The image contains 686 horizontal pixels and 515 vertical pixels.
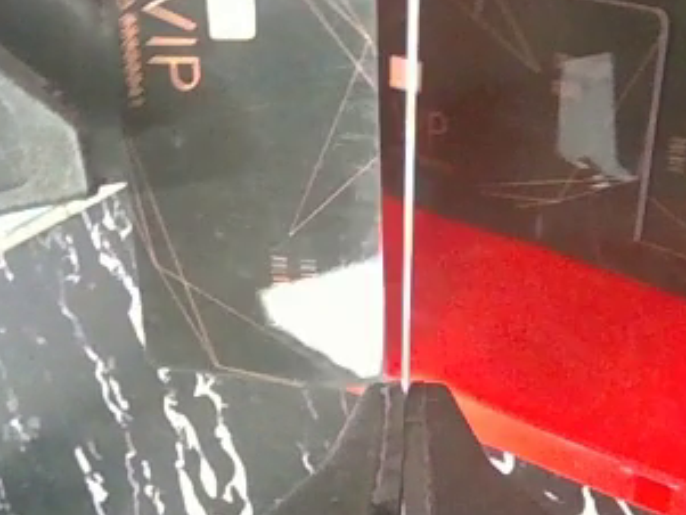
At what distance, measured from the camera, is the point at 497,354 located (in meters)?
0.209

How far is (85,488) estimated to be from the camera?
0.448 m

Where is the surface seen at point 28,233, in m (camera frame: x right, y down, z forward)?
(-0.123, -0.009, 0.399)

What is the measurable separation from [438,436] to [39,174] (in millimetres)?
90

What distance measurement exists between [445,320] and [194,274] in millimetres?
60

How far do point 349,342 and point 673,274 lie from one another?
0.088 meters

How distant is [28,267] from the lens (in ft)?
1.352

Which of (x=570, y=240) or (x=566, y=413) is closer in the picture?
(x=566, y=413)

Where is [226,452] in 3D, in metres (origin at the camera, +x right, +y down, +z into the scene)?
(-0.043, 0.074, 0.376)

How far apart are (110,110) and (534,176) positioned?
0.101m

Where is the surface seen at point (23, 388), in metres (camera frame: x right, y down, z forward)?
(-0.141, 0.059, 0.450)

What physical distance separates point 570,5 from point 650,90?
0.026 metres

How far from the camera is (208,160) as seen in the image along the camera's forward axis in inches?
7.31

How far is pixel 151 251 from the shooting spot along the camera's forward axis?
7.73 inches

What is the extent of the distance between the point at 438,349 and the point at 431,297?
0.022 m

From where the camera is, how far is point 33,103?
0.168 m

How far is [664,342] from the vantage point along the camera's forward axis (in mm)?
209

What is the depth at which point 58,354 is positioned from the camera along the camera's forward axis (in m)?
0.422

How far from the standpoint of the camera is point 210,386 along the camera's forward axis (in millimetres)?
368
